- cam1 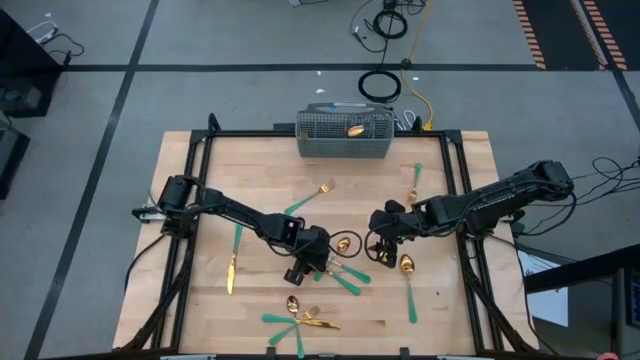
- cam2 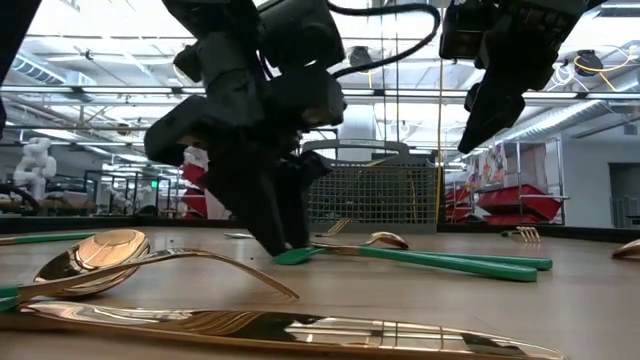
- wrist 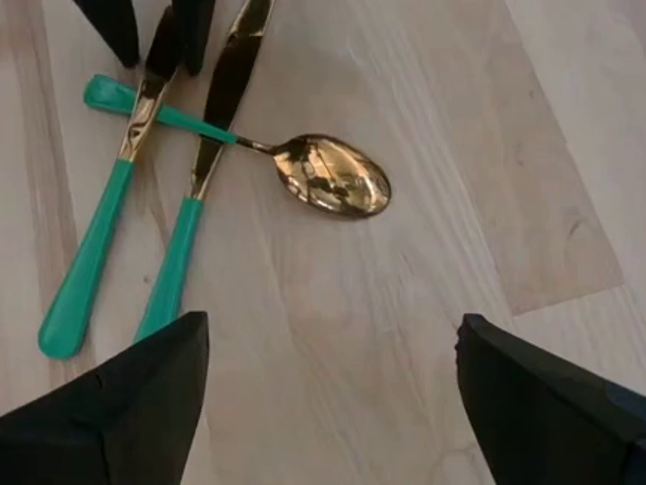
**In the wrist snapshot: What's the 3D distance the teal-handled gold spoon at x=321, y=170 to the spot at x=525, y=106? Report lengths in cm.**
around 9.7 centimetres

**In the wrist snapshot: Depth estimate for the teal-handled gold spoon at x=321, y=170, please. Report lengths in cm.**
around 22.4 centimetres

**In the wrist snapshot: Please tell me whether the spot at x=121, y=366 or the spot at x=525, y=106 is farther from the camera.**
the spot at x=525, y=106

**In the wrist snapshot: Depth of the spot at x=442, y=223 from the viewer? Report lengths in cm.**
around 21.8 centimetres

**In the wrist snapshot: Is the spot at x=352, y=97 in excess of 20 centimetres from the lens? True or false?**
true

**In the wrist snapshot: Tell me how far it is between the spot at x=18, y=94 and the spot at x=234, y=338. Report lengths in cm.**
around 18.6 centimetres

